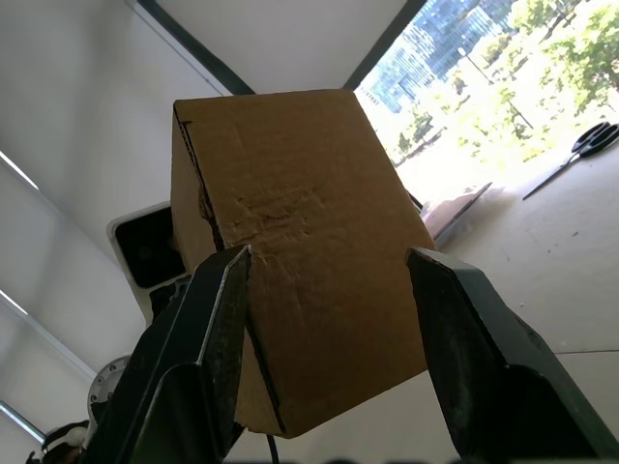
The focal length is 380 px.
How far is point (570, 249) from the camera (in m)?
0.356
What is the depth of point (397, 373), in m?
0.105
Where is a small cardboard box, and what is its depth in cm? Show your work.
Location: (286, 174)
Edge pixels: (255, 95), (358, 403)
Apparent size = sqrt((358 - 255)^2 + (403 - 95)^2) = 325 px
Physical size: about 10.3 cm
Distance = focal length * physical size / apparent size = 380 * 10.3 / 325 = 12.0 cm
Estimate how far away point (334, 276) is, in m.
0.112
